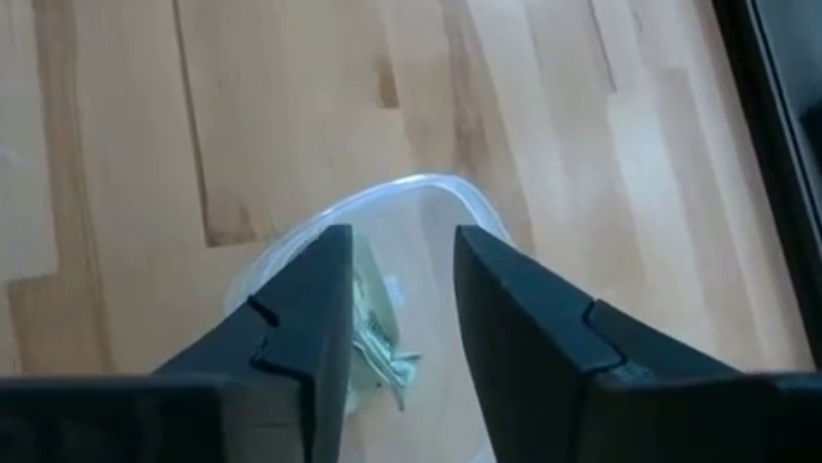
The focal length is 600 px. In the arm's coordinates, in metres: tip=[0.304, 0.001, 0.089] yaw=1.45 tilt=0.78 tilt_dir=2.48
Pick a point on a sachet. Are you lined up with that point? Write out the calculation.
Sachet: at (378, 334)
Going straight down, the gripper lands at: (247, 290)
Gap right in the image ≈ 0.050 m
Gap up in the image ≈ -0.014 m
Image right, in the arm's axes = (cos(yaw), sin(yaw)) = (cos(1.45), sin(1.45)) = (0.121, 0.993)
Image up, in the arm's axes = (-sin(yaw), cos(yaw)) = (-0.993, 0.121)
Move = gap right × image right + gap up × image up = 0.050 × (0.121, 0.993) + (-0.014) × (-0.993, 0.121) = (0.020, 0.048) m
New position = tip + move = (0.304, 0.001) + (0.020, 0.048) = (0.324, 0.049) m
Distance to move = √(0.020² + 0.048²) = 0.052 m
Lined up (within 0.02 m)? 0.052 ≥ 0.02, so no
